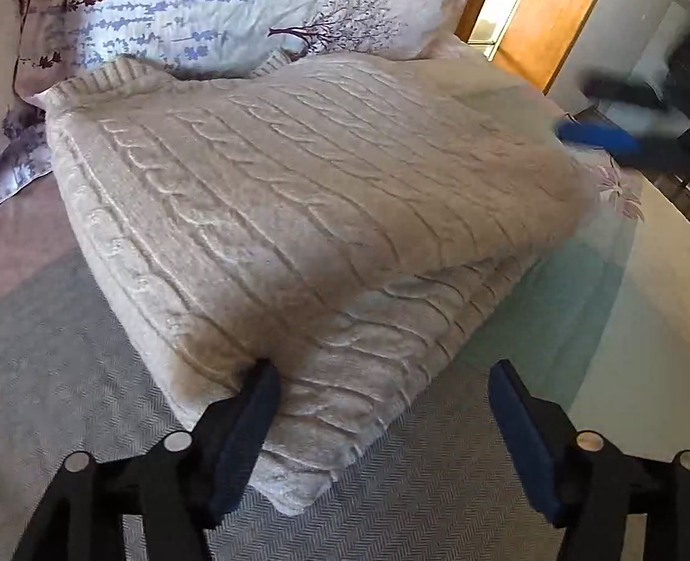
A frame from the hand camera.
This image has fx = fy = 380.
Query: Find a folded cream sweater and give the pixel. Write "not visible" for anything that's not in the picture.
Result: x=295, y=217
